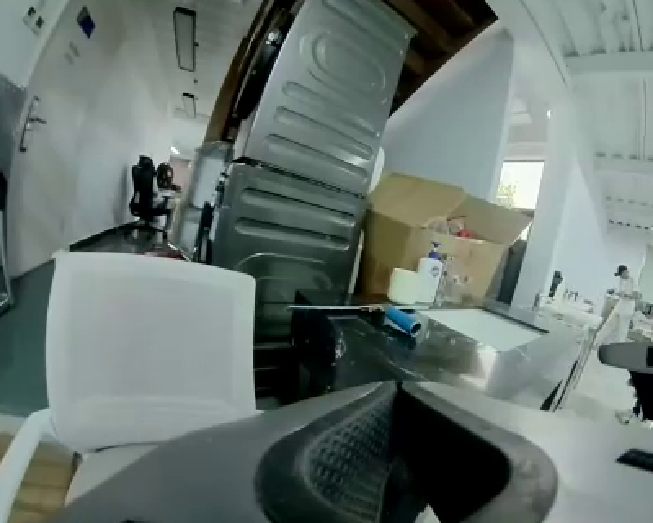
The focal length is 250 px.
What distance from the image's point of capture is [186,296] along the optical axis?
1.785ft

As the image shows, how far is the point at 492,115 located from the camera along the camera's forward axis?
1.254m

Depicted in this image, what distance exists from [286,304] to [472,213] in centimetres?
112.5

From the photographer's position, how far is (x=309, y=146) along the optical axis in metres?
0.816

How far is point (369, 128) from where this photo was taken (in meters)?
0.889

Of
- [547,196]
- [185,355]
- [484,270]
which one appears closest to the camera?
[185,355]

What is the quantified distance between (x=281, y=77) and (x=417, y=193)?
26.21 inches

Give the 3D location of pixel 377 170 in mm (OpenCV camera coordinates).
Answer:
(203, -384, 989)

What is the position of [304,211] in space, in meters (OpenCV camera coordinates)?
(-0.079, -0.173, 0.871)

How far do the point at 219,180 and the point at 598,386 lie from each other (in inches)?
145.75

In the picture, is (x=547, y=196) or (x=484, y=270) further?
(x=547, y=196)

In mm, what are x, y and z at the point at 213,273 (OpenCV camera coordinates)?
(-266, 27, 582)

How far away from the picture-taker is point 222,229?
779 millimetres

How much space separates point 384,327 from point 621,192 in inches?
207.09

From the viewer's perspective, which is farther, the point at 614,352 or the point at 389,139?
the point at 389,139

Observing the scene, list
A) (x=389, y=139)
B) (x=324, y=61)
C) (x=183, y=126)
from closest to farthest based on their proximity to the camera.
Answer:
(x=324, y=61) → (x=389, y=139) → (x=183, y=126)

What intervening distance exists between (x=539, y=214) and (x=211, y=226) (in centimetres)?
229.8

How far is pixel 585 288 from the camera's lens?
3.064m

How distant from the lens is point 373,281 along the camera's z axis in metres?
1.034

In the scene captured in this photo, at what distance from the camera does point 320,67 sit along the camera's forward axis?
0.751m

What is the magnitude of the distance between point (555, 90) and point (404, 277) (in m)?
2.348

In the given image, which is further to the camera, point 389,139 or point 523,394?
point 389,139

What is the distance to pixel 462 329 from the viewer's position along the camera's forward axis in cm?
53.7
